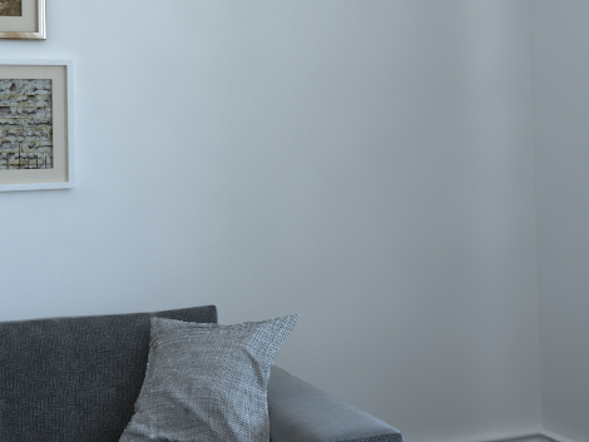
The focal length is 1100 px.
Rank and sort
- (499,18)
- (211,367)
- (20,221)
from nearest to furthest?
1. (211,367)
2. (20,221)
3. (499,18)

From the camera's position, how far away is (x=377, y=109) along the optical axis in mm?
3875

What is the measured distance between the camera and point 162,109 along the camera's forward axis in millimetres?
3639

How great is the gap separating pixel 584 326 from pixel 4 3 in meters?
2.19

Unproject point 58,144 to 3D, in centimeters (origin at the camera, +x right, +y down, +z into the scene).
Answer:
(-73, -24, 353)

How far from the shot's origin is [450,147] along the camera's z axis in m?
3.97

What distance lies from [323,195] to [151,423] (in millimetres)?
1096

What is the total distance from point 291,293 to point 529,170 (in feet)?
3.35

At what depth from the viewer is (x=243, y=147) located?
12.2 ft

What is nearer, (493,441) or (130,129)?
(130,129)

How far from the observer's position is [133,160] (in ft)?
11.9

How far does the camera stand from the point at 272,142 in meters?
3.76

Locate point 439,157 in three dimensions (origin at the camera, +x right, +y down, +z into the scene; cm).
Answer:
(52, -23, 396)

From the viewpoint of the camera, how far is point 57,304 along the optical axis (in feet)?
11.7

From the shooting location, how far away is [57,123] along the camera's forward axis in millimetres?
3528

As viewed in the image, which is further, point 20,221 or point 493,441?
point 493,441

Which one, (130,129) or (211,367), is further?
(130,129)

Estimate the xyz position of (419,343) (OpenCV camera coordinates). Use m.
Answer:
(0.45, 0.43, 3.96)

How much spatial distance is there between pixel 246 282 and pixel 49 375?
82 centimetres

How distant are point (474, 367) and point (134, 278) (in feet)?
4.18

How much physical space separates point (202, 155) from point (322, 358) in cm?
81

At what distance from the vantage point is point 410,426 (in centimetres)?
396

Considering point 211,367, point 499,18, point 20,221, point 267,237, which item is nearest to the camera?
point 211,367
